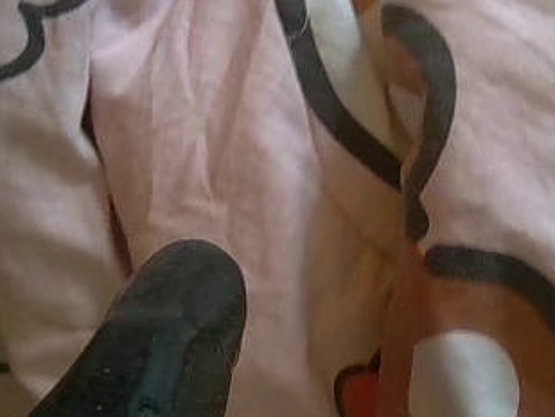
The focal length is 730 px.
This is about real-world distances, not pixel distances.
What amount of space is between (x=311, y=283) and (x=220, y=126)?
0.056m

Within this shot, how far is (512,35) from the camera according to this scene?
0.655 ft

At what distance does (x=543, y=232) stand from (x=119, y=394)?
5.77 inches

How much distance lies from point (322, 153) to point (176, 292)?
14.8 cm

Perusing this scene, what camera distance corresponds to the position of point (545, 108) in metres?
0.192

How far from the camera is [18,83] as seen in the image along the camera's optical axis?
0.223 metres

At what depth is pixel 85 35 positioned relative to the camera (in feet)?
0.742

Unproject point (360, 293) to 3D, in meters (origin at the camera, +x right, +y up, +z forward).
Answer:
(0.026, -0.027, 0.226)

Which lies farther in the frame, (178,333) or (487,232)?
(487,232)

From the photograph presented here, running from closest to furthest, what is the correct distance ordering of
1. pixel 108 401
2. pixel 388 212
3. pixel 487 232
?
1. pixel 108 401
2. pixel 487 232
3. pixel 388 212

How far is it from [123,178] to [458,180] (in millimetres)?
103

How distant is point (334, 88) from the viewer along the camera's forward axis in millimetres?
231

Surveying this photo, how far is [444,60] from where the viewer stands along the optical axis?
8.10 inches

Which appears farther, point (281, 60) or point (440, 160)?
point (281, 60)

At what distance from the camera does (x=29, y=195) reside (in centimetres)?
23.2

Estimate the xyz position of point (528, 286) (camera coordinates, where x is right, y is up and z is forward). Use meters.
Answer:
(0.067, -0.021, 0.187)

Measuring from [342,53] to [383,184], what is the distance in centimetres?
4.3

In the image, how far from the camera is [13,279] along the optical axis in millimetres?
246

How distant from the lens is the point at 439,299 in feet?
0.646

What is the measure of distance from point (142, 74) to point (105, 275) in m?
0.065

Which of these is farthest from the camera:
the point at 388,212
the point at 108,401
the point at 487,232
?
the point at 388,212

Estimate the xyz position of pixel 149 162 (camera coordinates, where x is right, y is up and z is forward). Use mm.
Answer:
(-39, 14, 231)
